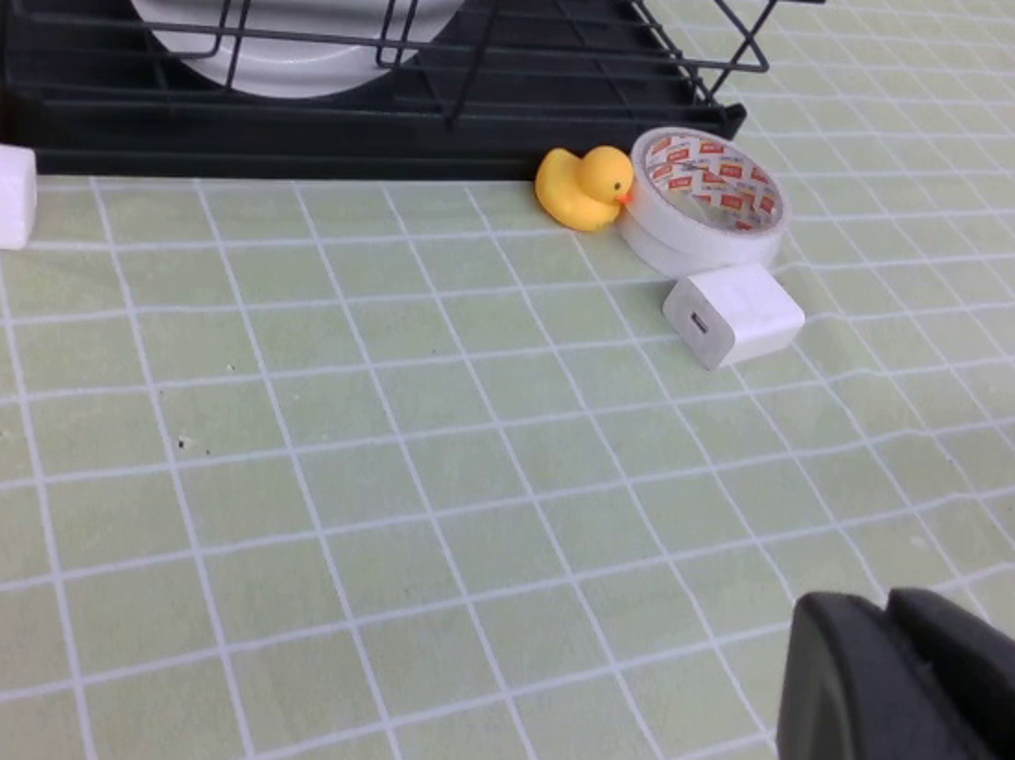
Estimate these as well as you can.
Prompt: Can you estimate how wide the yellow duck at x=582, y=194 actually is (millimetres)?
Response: About 50 mm across.

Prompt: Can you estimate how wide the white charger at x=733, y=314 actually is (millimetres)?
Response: About 61 mm across.

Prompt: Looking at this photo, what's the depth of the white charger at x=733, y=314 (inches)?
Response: The camera is 22 in from the white charger at x=733, y=314.

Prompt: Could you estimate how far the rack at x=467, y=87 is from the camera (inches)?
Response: I'd say 22 in.

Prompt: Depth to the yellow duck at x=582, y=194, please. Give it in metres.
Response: That's 0.59 m.

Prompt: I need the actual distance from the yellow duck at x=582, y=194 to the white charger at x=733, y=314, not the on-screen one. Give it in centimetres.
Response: ~10 cm

